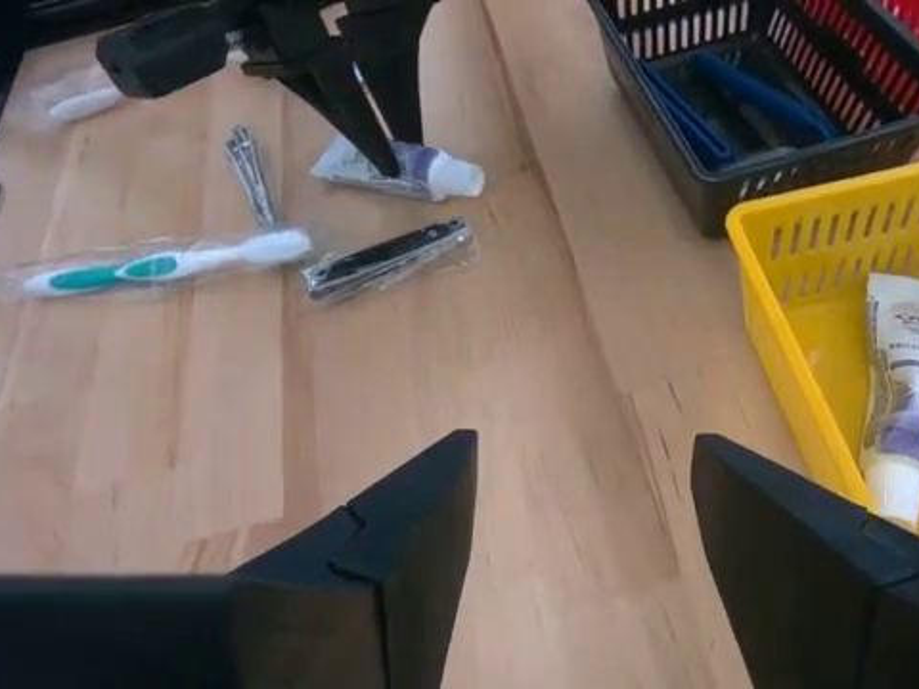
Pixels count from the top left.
- Lining up with the black bin at (831, 117) — what's the left/right and up/down move for the gripper (centimetres)?
- 13.2 centimeters to the right, 5.5 centimeters up
- How much space is there between your fingertips and the yellow bin at (787, 274) (centimetres)?
- 16.0 centimeters
- Would a 10 centimeters advance of the TCP along its approach vector fall short of the green-and-white toothbrush at (167, 263)?
- Yep
- Work out how far left or right the green-and-white toothbrush at (167, 263) is from the claw. Measure in centimetres.
- 19.3 centimeters to the left
